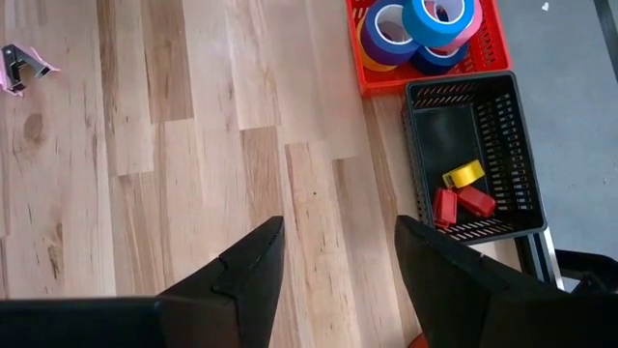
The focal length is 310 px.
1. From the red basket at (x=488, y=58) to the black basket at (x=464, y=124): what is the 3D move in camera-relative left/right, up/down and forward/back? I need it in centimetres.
Left by 1.4 cm; down by 6.5 cm; forward by 2.2 cm.
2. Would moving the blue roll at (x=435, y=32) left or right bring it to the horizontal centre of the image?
Left.
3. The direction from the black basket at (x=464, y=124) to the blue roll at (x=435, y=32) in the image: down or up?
Up.
